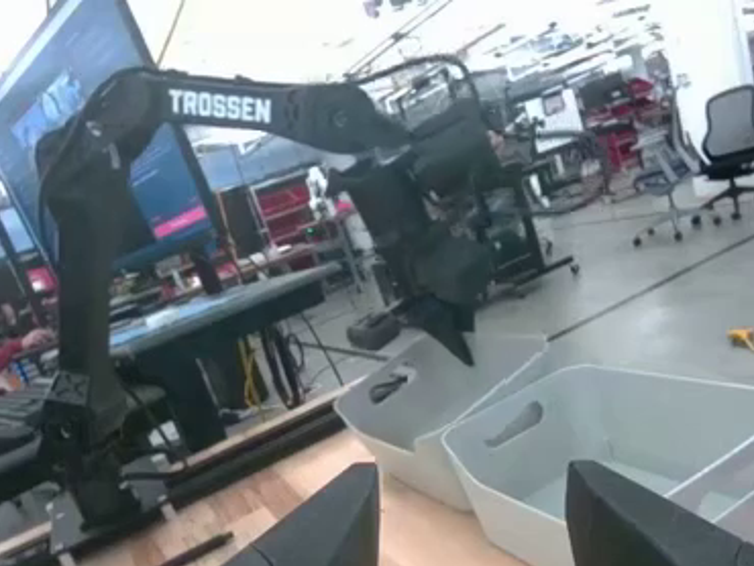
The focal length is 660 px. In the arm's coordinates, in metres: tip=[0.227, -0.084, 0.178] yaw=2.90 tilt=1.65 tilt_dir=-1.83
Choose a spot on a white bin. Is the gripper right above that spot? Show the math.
White bin: pixel (695, 436)
Where the gripper would land: below the image
Error right in the image ≈ 0.138 m
Error up in the image ≈ 0.302 m
Image right, in the arm's axes = (cos(yaw), sin(yaw)) = (cos(2.90), sin(2.90)) = (-0.971, 0.239)
Image up, in the arm's axes = (-sin(yaw), cos(yaw)) = (-0.239, -0.971)
Move = error right · image right + error up · image up = 0.138 · (-0.971, 0.239) + 0.302 · (-0.239, -0.971) = (-0.206, -0.260) m
Goal = tip + move = (0.227, -0.084) + (-0.206, -0.260) = (0.021, -0.344) m
Length of the move = √((-0.206)² + (-0.260)²) = 0.332 m
Lined up (within 0.02 m)? 0.332 ≥ 0.02, so no
